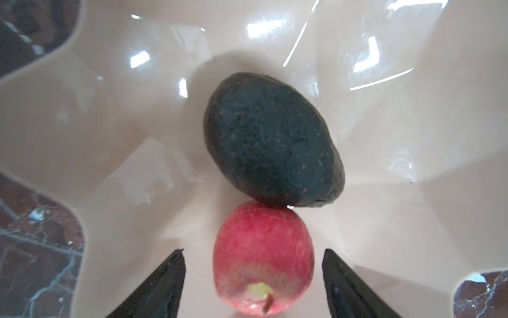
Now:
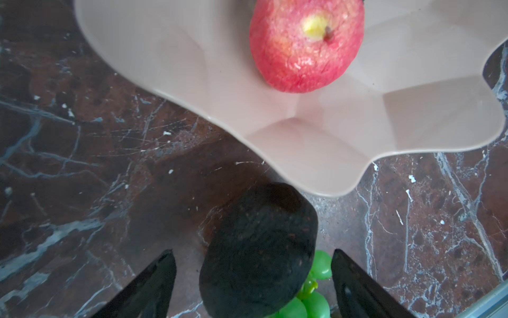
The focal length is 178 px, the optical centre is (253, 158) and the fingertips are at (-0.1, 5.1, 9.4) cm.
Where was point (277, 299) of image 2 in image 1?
out of view
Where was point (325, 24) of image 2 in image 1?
[269, 291]
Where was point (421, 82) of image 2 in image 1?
[394, 272]
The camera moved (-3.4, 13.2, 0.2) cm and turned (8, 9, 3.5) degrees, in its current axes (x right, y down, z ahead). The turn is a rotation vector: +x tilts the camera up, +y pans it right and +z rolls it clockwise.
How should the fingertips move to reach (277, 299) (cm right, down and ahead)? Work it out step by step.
In image 1: out of view, so can't triangulate
Estimated depth: about 9.0 cm
Right of the camera: about 1.2 cm
Down from the camera: about 6.7 cm
Offset = (right, down, depth) - fingertips = (1.2, 6.7, 9.0) - (-0.1, 5.1, 9.4) = (1.3, 1.6, -0.4) cm
If I closed now, would that point be between the fingertips? maybe
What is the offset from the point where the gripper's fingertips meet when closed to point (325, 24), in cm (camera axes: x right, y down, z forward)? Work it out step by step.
In image 1: (269, 291)
Lens distortion: small
With the camera's turn undone = (269, 291) rotated by (-8, -9, -3.5) degrees = (251, 333)
Shift in y = 333 - 24 = 309 px
Pixels from centre = 333 - 158 = 175 px
Depth = (focal length * move down - pixels from centre * move ahead) / shift = (178 * 13.2 - 175 * 0.2) / 309 = (2349.6 - 35) / 309 = 2314.6 / 309 = 7.5 cm
Right of the camera: about 3.1 cm
Down from the camera: about -5.3 cm
Offset = (right, down, depth) - fingertips = (3.1, -5.3, 7.5) - (-0.1, 5.1, 9.4) = (3.2, -10.4, -1.9) cm
If I closed now, would that point be between the fingertips? no
